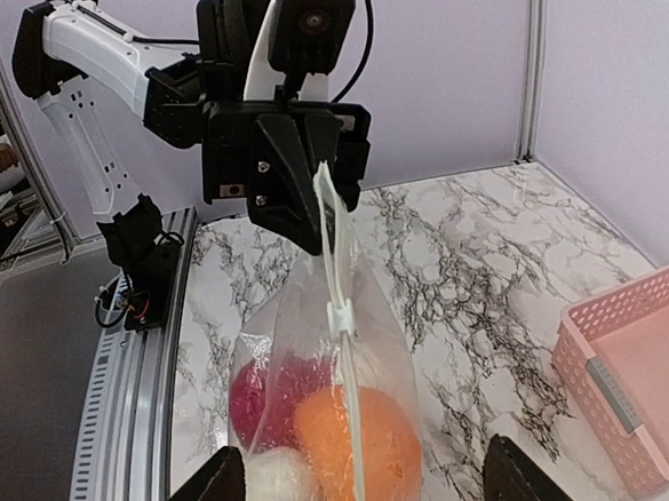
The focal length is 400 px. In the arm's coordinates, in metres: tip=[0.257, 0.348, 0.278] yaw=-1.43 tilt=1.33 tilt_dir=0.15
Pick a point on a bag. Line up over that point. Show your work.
Bag: at (301, 455)
Going straight down, the gripper lands: below the picture
Offset right in the picture ≈ -0.033 m
Offset up in the picture ≈ 0.036 m
Picture right, in the arm's axes = (cos(yaw), sin(yaw)) = (cos(-1.43), sin(-1.43)) = (0.140, -0.990)
Picture up, in the arm's axes = (-sin(yaw), cos(yaw)) = (0.990, 0.140)
Move = offset right × picture right + offset up × picture up = -0.033 × (0.140, -0.990) + 0.036 × (0.990, 0.140) = (0.031, 0.038) m
New position = tip + move = (0.257, 0.348) + (0.031, 0.038) = (0.288, 0.386) m
Distance to move = √(0.031² + 0.038²) = 0.049 m
Lined up already (within 0.02 m)? 0.049 ≥ 0.02, so no
